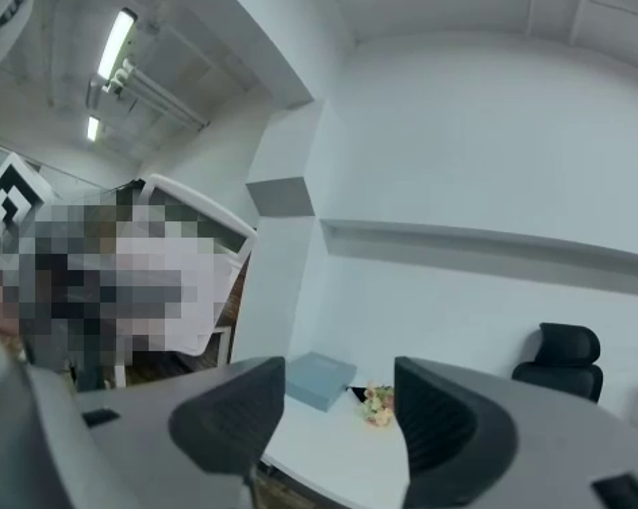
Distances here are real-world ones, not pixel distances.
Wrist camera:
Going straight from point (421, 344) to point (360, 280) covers 43 cm.
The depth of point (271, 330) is 98 cm.
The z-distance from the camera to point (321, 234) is 105 cm.
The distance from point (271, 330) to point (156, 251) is 91 cm.
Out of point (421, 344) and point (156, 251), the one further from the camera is point (421, 344).
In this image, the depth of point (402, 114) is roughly 92 cm.
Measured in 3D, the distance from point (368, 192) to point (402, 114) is 52 cm.
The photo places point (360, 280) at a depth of 102 cm.
